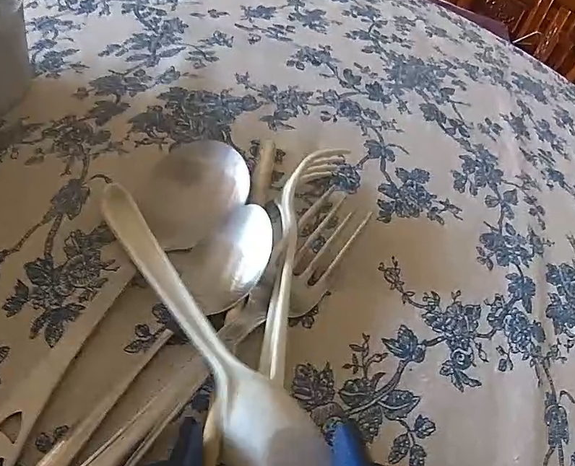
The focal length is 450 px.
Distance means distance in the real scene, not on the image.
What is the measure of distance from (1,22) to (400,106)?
0.243m

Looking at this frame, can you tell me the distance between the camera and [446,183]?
243 millimetres

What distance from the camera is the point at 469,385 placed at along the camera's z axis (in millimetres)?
160

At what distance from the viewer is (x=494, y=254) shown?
0.708 feet

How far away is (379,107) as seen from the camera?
10.99 inches

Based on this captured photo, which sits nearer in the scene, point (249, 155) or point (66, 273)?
point (66, 273)

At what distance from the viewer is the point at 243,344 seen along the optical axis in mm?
147

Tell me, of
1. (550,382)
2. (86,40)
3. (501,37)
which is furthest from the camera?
(501,37)

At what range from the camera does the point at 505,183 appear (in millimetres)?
265

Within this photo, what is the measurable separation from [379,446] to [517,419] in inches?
2.66

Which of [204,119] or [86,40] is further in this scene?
[86,40]

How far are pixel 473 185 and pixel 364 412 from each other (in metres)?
0.166

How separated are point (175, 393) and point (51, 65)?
224 mm

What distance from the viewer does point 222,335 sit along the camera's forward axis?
0.146 m

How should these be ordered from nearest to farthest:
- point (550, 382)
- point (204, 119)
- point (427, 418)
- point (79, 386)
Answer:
point (79, 386) → point (427, 418) → point (550, 382) → point (204, 119)

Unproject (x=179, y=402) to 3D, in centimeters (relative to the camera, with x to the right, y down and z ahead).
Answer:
(-3.4, 5.3, 12.9)

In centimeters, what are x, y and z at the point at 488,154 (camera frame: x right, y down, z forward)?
(13.7, -5.9, 28.2)

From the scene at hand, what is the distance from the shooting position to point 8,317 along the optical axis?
0.132 meters

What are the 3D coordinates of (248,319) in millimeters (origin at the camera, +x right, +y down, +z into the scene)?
(-13, 30, 151)

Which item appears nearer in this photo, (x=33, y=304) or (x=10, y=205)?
(x=33, y=304)

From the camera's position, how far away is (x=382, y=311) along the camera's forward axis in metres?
0.172

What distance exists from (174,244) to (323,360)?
0.070 m

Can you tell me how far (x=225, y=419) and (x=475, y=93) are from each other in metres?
0.342
